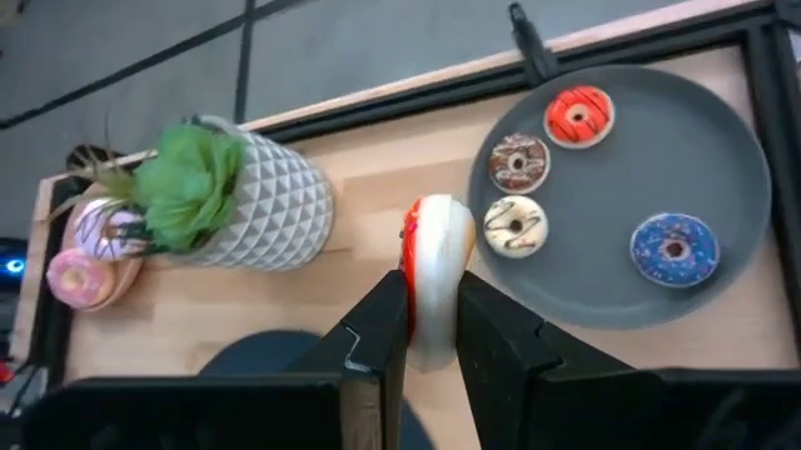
The range from the camera to the grey plate is twenty-nine centimetres.
Width-wise, the red-frosted donut at [580, 113] comes in at five centimetres.
Measured from the camera, the red-frosted donut at [580, 113] is thirty-one centimetres away.
